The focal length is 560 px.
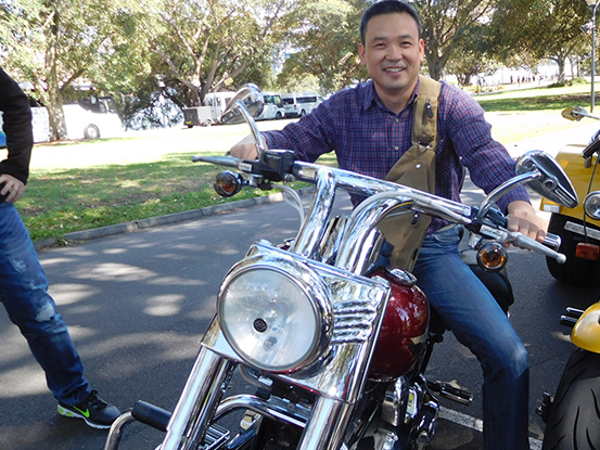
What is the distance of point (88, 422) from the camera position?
2.88 m

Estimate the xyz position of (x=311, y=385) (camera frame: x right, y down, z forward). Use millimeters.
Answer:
(28, 354, 1250)

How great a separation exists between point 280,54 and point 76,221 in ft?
136

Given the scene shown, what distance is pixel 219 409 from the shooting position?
151cm

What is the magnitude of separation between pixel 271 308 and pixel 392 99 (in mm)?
1340

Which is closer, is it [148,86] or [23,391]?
[23,391]

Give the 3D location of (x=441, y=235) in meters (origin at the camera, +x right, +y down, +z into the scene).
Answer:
(0.57, 0.04, 2.22)

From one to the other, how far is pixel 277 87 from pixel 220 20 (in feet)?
52.1

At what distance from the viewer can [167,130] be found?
2889 centimetres

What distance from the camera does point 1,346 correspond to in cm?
392

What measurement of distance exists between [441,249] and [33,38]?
62.1ft

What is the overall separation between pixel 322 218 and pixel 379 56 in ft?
3.23

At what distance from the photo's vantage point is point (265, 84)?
1789 inches

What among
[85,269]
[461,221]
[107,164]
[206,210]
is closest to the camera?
[461,221]

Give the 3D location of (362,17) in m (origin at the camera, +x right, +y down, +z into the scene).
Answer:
(0.27, -0.89, 2.38)

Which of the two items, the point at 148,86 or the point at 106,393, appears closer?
the point at 106,393

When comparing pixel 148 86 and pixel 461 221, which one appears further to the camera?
pixel 148 86

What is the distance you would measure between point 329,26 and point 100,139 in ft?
72.8

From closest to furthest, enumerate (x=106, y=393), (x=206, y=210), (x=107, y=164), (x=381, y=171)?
(x=381, y=171) → (x=106, y=393) → (x=206, y=210) → (x=107, y=164)

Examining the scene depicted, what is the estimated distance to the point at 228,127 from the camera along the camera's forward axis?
26401mm

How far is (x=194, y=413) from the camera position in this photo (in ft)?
4.63

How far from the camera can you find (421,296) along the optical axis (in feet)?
5.80

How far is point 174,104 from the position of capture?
48.1 meters
